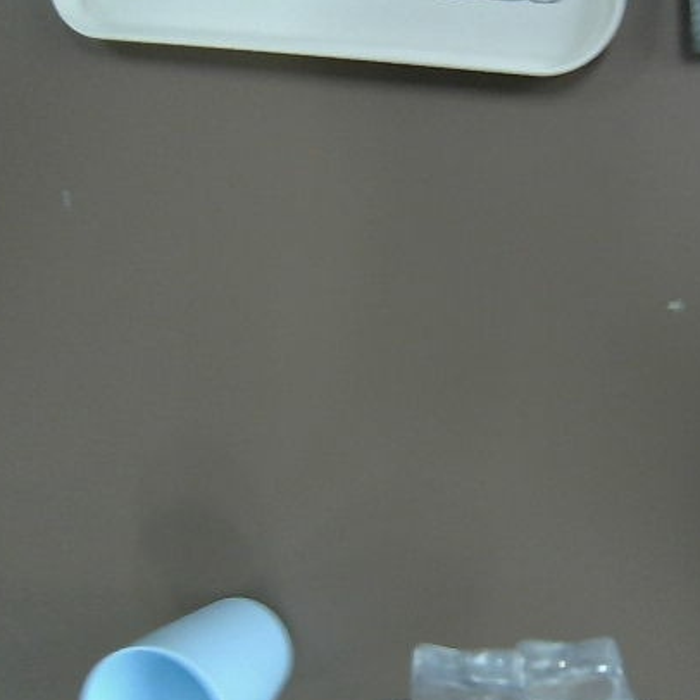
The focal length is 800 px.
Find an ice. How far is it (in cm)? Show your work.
Position in the image: (533, 683)
Edge pixels: (412, 681), (626, 681)
Apparent size = 626 - 412 = 214 px
Actual size: about 3.9 cm
Depth = focal length * actual size / apparent size = 800 * 3.9 / 214 = 14.6 cm
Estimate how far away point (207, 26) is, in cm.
41.8
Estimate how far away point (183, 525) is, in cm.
43.8
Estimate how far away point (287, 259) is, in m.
0.414
